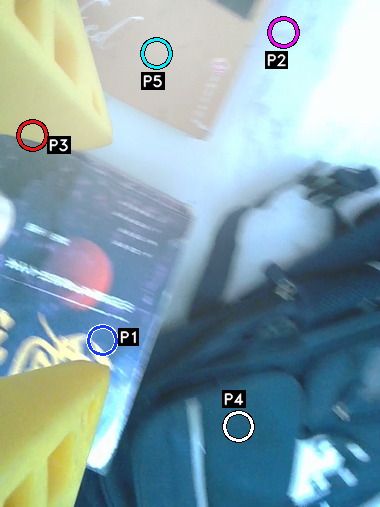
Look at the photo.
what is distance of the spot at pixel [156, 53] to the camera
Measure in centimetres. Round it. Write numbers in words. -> Seventeen centimetres
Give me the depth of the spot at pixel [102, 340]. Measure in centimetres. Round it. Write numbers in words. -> Seventeen centimetres
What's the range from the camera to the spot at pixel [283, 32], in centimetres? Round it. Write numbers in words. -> Nineteen centimetres
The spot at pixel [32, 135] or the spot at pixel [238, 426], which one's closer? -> The spot at pixel [32, 135]
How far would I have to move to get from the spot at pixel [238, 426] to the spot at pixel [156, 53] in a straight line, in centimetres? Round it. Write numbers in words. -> Twenty-nine centimetres
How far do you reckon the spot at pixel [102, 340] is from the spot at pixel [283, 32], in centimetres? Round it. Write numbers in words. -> Twenty-two centimetres
